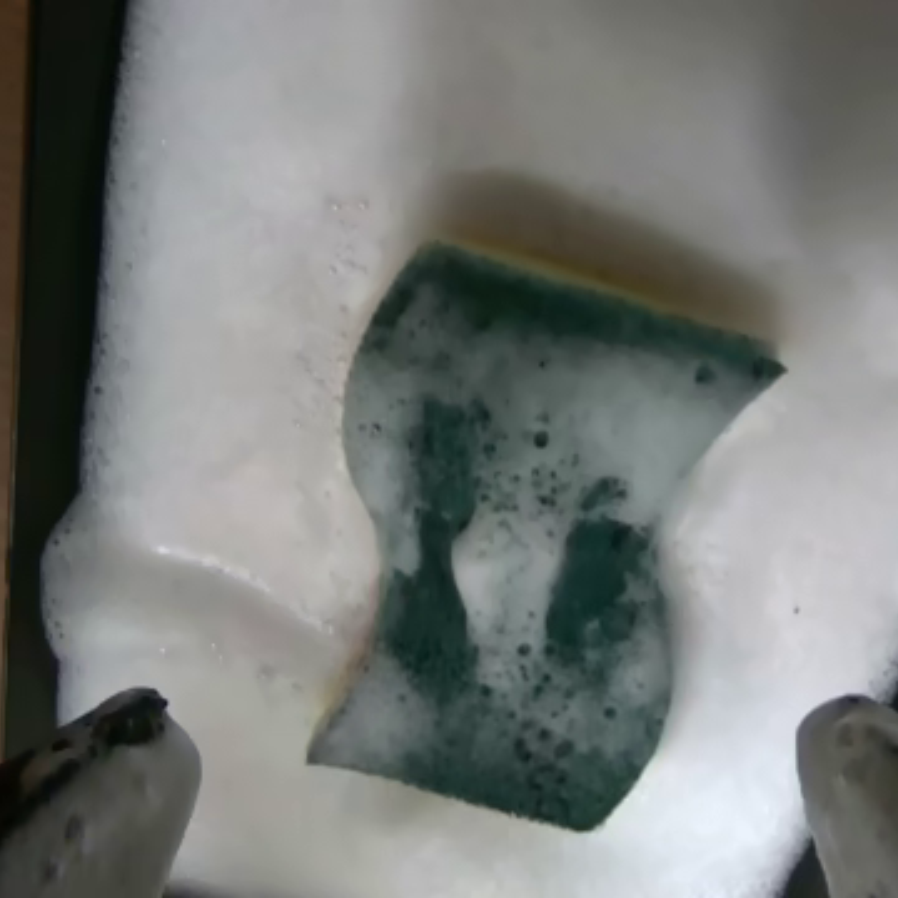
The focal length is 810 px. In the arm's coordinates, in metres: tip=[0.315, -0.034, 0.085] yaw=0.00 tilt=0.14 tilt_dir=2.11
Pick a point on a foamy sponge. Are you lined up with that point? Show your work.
Foamy sponge: at (542, 397)
Where the gripper would land: (518, 494)
Offset right in the picture ≈ 0.005 m
Offset up in the picture ≈ 0.026 m
Picture right, in the arm's axes = (cos(yaw), sin(yaw)) = (cos(0.00), sin(0.00)) = (1.000, 0.000)
Picture up, in the arm's axes = (-sin(yaw), cos(yaw)) = (0.000, 1.000)
Move = offset right × picture right + offset up × picture up = 0.005 × (1.000, 0.000) + 0.026 × (0.000, 1.000) = (0.005, 0.026) m
New position = tip + move = (0.315, -0.034) + (0.005, 0.026) = (0.320, -0.008) m
Length of the move = √(0.005² + 0.026²) = 0.026 m
Lined up (within 0.02 m)? 0.026 ≥ 0.02, so no
